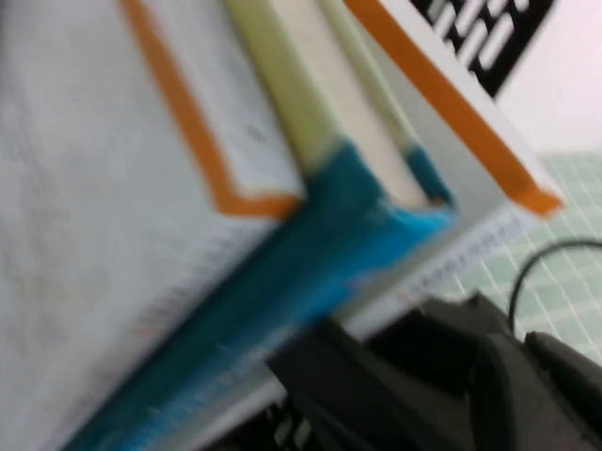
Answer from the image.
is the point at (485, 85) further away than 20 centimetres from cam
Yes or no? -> Yes
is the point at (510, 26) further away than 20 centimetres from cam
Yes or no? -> Yes
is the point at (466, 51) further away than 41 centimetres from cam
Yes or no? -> No
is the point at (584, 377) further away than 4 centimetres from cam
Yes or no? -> Yes
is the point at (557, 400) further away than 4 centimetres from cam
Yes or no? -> Yes
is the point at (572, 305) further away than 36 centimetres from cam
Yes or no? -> Yes
